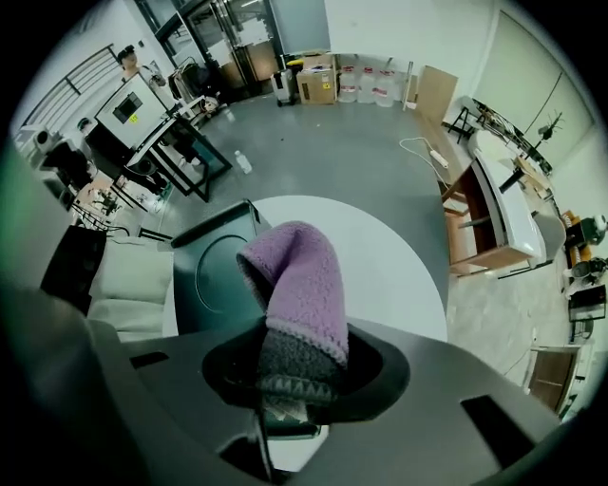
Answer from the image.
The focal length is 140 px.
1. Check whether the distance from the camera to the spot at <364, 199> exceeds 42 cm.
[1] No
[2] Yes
[2]
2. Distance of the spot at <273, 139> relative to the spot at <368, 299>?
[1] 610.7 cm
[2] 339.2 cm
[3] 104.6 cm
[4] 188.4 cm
[4]
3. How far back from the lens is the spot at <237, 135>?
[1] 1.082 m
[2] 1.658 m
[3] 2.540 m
[2]
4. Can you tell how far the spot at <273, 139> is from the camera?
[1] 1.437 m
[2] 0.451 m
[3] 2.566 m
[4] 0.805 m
[1]
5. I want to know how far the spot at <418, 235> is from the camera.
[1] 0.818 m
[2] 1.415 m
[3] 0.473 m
[1]
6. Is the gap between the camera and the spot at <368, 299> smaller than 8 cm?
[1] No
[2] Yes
[1]
